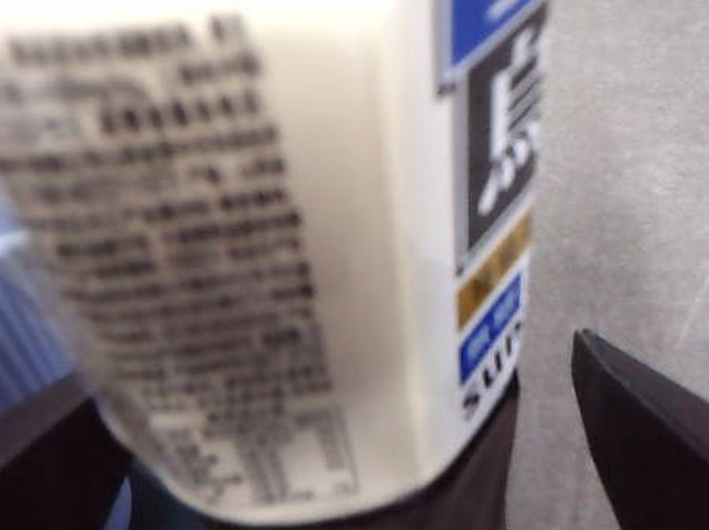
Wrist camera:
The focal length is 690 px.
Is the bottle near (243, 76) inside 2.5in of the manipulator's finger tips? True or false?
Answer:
False.
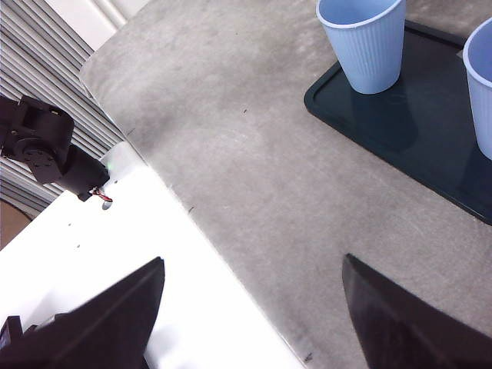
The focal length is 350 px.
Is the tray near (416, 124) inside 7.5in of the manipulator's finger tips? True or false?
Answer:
False.
